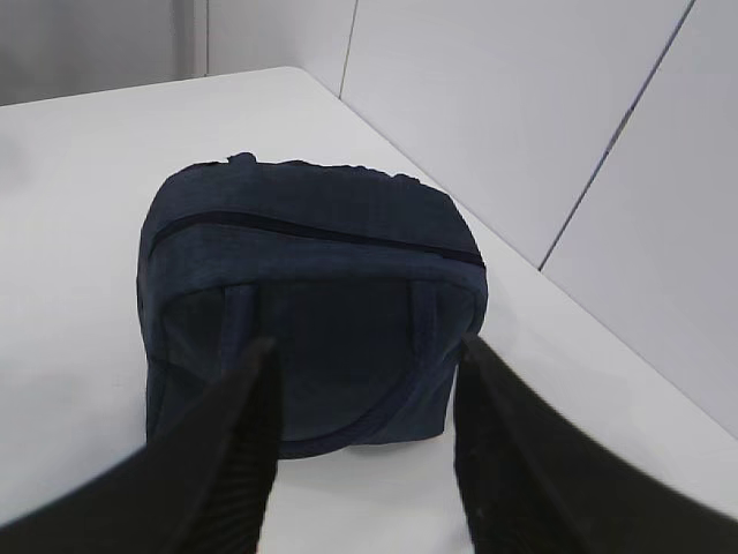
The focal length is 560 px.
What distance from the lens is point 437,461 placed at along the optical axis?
1.507ft

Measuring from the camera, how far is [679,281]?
532 millimetres

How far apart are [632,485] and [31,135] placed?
762mm

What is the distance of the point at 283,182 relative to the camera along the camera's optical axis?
375 mm

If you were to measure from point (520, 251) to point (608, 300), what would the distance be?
0.118 m

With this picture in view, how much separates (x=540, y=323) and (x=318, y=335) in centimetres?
33.9

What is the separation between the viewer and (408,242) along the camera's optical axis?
1.264ft

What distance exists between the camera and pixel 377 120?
82.9 centimetres

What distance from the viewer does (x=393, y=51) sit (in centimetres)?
75.7

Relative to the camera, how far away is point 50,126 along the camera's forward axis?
2.277ft

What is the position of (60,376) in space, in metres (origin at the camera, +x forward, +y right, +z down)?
(0.454, -0.247, 0.097)

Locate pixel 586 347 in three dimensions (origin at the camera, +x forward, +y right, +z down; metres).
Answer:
(0.586, 0.222, 0.096)

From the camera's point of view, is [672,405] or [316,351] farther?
[672,405]

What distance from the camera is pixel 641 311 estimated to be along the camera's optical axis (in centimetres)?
57.4

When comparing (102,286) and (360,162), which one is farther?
(360,162)

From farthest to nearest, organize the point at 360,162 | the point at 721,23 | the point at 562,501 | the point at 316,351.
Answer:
1. the point at 360,162
2. the point at 721,23
3. the point at 316,351
4. the point at 562,501

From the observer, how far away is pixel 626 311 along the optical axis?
0.588m

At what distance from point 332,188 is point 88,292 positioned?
280mm

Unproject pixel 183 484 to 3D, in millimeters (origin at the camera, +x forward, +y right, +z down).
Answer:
(69, -23, 28)

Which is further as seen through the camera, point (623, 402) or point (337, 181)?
point (623, 402)

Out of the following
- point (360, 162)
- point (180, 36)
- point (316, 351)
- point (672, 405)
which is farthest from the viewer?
point (180, 36)

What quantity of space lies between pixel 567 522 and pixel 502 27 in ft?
2.047

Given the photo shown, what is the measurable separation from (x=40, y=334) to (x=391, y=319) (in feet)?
1.053
